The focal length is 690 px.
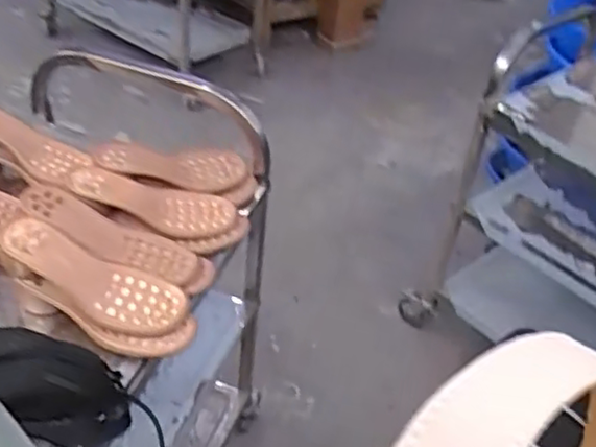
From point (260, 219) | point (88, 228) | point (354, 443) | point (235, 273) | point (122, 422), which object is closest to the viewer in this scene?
point (122, 422)

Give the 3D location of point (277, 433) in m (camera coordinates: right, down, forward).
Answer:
(-0.051, 0.517, 1.706)

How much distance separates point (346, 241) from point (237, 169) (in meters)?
0.883

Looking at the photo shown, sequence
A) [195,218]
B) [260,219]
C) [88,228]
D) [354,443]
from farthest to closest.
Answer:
[354,443], [260,219], [195,218], [88,228]

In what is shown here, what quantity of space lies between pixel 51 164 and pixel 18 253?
27.1 cm

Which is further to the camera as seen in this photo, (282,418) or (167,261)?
(282,418)

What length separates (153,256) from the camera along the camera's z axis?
3.178ft

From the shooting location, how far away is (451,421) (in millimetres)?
117

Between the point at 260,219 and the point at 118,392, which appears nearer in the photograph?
the point at 118,392

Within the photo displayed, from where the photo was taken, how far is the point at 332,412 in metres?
1.754

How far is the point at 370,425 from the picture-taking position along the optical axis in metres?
1.705

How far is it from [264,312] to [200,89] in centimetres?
96.7

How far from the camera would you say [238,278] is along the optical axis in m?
1.887

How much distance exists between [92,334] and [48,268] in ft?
0.321

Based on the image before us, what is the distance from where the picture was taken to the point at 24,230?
2.896ft

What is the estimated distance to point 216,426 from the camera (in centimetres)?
144.8

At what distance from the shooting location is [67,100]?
279.9cm

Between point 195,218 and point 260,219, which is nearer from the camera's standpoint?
point 195,218

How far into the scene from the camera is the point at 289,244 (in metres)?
1.999

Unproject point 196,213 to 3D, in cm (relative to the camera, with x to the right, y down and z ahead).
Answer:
(-15.2, -1.5, 104.9)

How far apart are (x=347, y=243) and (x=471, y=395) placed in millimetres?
1873

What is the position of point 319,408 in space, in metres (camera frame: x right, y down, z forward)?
(0.056, 0.472, 1.763)

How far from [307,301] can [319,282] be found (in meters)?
0.066
